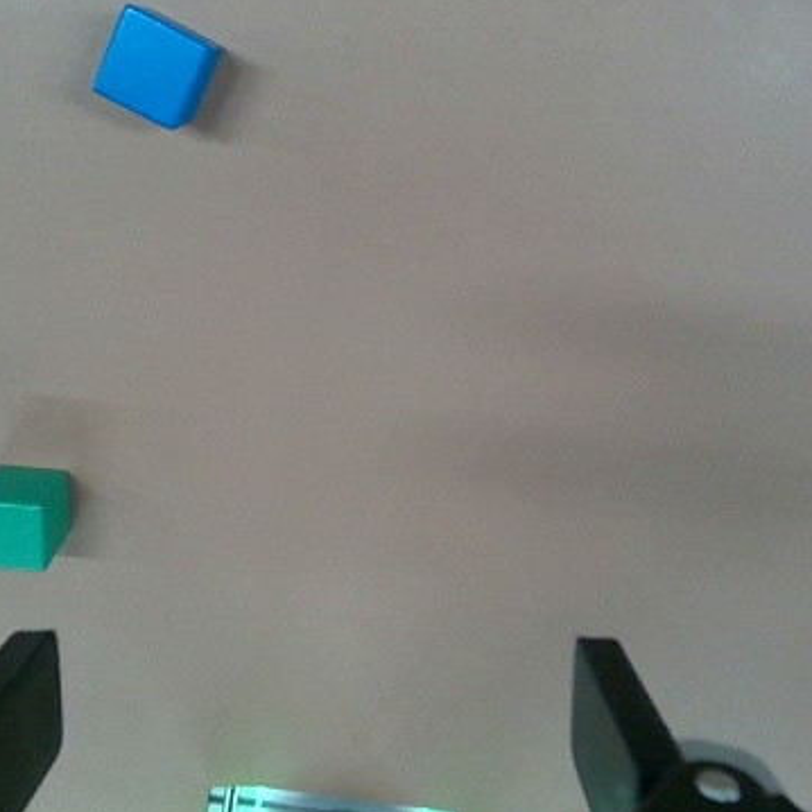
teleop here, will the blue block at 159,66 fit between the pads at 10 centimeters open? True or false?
true
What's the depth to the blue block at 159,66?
46.6 centimeters
